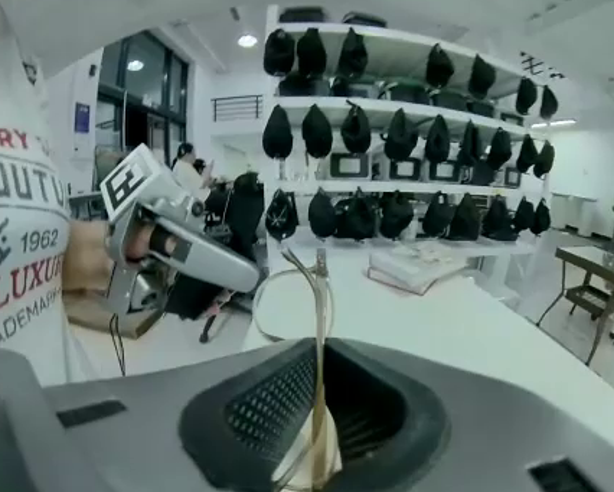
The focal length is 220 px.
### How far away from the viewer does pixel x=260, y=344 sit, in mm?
384 millimeters

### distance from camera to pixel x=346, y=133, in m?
0.95 meters

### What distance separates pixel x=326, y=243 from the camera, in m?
1.22 meters

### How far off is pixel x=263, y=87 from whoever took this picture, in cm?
550 centimeters

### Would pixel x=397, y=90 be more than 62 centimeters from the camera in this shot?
Yes

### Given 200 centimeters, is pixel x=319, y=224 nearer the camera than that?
Yes

